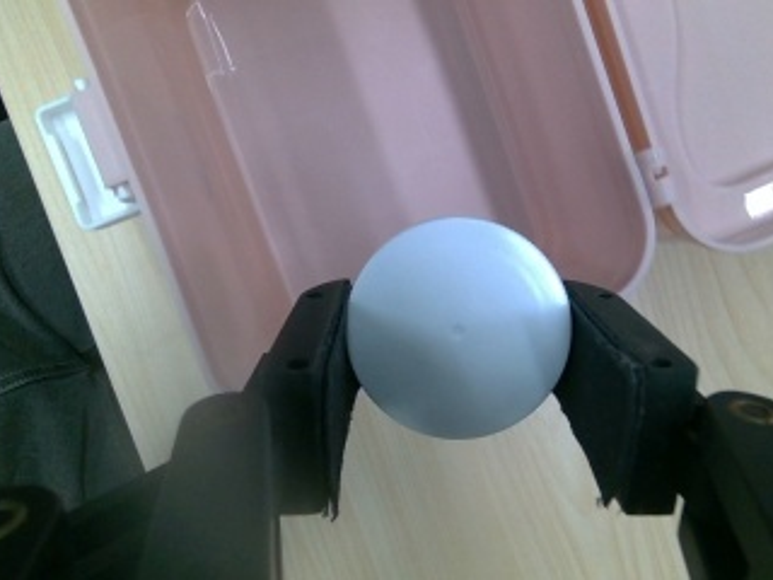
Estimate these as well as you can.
how wide would u say the white ball near (460, 320) is
I need it in cm. Just the number.
3.8
depth of the white ball near (460, 320)
I need it in cm. Just the number.
8.8
